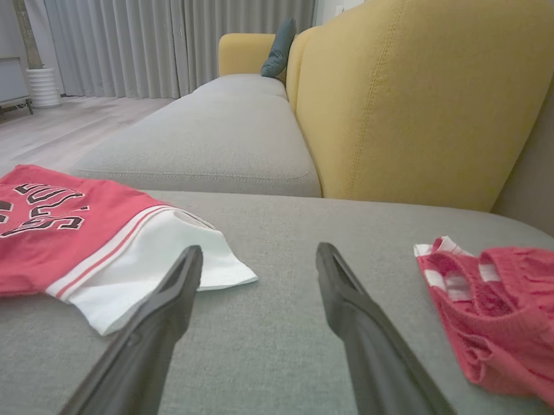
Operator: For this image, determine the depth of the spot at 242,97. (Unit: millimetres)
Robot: The spot at 242,97 lies at roughly 1273 millimetres from the camera.
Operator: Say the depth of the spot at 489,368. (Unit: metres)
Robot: Looking through the camera, the spot at 489,368 is about 0.171 metres away.
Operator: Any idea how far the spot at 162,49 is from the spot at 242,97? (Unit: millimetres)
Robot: As the crow flies, the spot at 162,49 to the spot at 242,97 is 2665 millimetres.
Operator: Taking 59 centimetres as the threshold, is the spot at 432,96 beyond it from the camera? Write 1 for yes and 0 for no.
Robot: 0
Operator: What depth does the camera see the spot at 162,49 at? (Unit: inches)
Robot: From the lens, the spot at 162,49 is about 129.0 inches away.
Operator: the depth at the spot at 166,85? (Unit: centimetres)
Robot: The distance from the camera to the spot at 166,85 is 345.7 centimetres.
